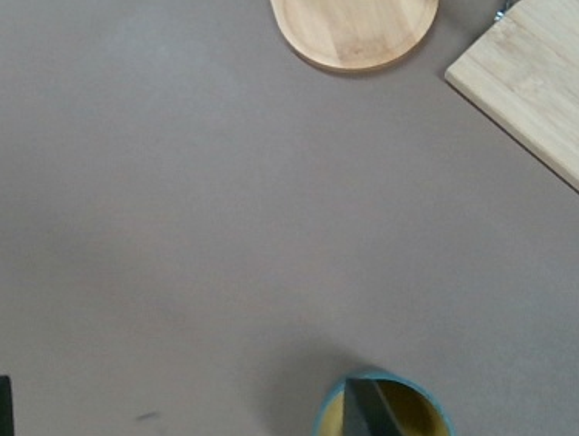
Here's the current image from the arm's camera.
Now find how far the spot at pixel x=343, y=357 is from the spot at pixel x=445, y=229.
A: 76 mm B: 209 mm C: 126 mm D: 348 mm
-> C
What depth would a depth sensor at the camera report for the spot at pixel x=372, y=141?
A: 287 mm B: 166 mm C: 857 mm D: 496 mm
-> D
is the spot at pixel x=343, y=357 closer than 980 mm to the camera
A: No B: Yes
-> B
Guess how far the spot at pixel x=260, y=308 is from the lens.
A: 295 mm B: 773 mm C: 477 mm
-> C
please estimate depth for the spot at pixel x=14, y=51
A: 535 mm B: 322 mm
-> A
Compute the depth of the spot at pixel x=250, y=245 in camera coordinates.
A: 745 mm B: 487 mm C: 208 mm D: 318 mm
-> B
